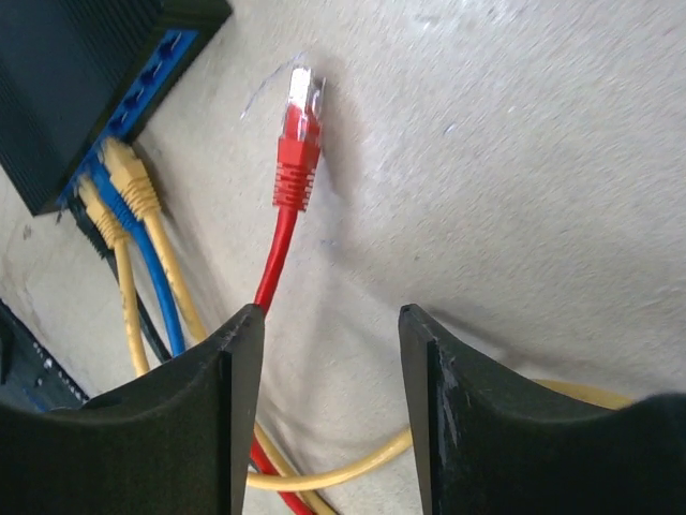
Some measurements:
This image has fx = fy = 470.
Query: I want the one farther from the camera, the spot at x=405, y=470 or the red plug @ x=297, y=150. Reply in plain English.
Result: That's the spot at x=405, y=470.
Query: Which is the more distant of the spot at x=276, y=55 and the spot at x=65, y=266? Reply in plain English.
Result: The spot at x=65, y=266 is more distant.
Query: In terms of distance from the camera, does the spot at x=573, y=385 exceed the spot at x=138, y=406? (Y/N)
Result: Y
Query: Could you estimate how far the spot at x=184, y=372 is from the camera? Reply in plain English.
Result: Estimated at 8.7 centimetres.
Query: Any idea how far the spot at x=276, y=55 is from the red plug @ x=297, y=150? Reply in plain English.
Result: That's roughly 3.7 centimetres.
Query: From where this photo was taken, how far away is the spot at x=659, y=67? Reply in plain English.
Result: Around 10.4 centimetres.
